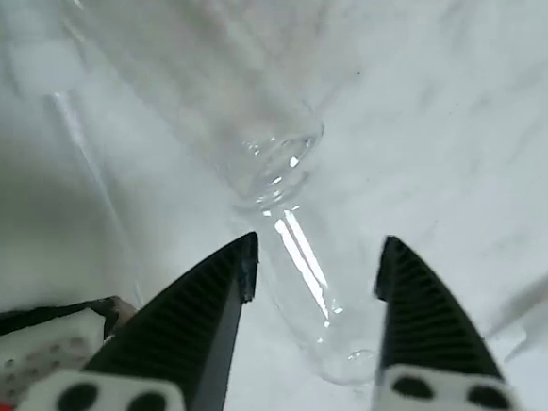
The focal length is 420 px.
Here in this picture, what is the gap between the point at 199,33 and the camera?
168 mm

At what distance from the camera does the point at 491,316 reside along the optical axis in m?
0.21

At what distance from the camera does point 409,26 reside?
16.7 centimetres

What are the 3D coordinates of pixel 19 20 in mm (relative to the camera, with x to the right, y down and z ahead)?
(-97, -71, 166)

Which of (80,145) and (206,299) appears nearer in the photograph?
(206,299)

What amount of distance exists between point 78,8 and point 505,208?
0.20 meters

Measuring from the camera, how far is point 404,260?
0.386 ft

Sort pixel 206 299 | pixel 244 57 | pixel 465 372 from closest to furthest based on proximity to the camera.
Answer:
pixel 465 372
pixel 206 299
pixel 244 57

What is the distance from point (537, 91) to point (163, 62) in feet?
0.51

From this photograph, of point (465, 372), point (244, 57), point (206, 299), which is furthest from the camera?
point (244, 57)

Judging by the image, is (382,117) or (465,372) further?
(382,117)

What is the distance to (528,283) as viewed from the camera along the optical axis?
0.670ft

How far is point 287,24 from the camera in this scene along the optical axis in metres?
0.17

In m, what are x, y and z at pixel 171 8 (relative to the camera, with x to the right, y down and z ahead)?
(-0.039, -0.076, 0.165)

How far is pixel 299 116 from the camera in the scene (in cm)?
17.9

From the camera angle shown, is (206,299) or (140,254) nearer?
(206,299)

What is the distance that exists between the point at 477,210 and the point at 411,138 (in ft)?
0.16

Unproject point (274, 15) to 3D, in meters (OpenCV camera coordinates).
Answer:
(0.000, -0.074, 0.166)

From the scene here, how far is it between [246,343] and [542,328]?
0.15 metres

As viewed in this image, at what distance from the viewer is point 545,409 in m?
0.23

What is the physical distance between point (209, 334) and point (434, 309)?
0.05 metres

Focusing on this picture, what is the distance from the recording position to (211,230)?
19.6cm
